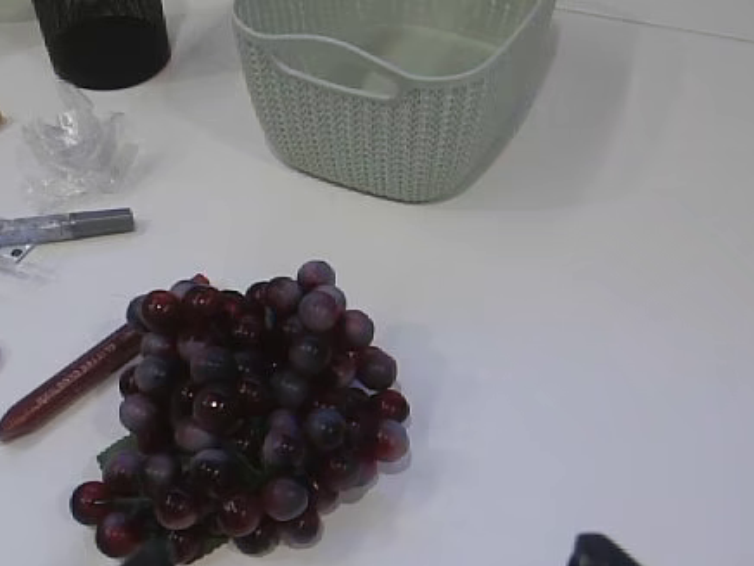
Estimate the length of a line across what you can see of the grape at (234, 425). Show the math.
Physical size: about 11.7 cm
Endpoints: (215, 285), (253, 555)
Size in pixels = sqrt((253 - 215)^2 + (555 - 285)^2) = 273 px
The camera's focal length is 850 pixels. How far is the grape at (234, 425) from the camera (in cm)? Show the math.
Depth = focal length * physical size / size in pixels = 850 * 11.7 / 273 = 36.4 cm
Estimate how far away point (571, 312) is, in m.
0.448
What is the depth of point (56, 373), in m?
0.417
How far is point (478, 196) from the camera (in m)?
0.504
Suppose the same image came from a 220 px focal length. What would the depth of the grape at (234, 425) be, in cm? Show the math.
Depth = focal length * physical size / size in pixels = 220 * 11.7 / 273 = 9.4 cm
